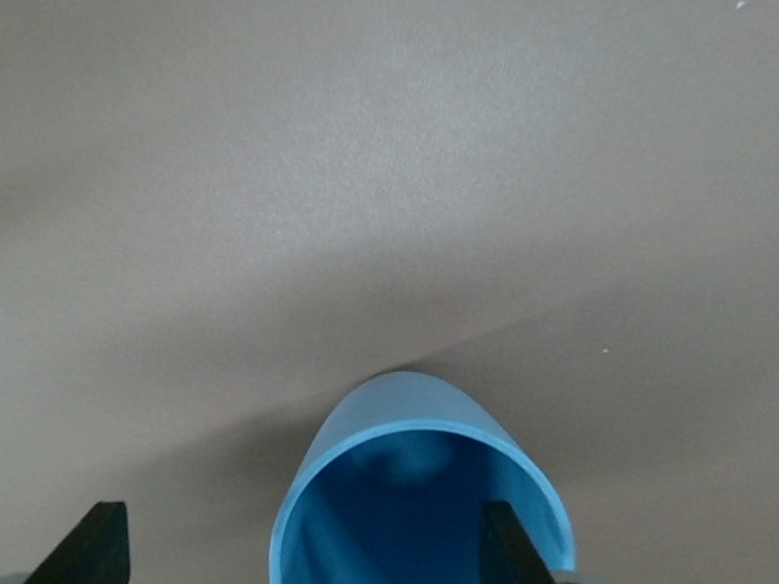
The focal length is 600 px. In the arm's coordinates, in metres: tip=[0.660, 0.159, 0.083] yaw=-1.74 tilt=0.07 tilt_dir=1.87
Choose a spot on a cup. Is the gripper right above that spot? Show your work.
Cup: at (374, 543)
Where the gripper would land: (309, 499)
Error right in the image ≈ 0.017 m
Error up in the image ≈ -0.043 m
Image right, in the arm's axes = (cos(yaw), sin(yaw)) = (cos(-1.74), sin(-1.74)) = (-0.168, -0.986)
Image up, in the arm's axes = (-sin(yaw), cos(yaw)) = (0.986, -0.168)
Move = error right × image right + error up × image up = 0.017 × (-0.168, -0.986) + (-0.043) × (0.986, -0.168) = (-0.045, -0.010) m
Target = tip + move = (0.660, 0.159) + (-0.045, -0.010) = (0.615, 0.149) m
Length of the move = √((-0.045)² + (-0.010)²) = 0.046 m
Lined up (within 0.02 m)? 0.046 ≥ 0.02, so no
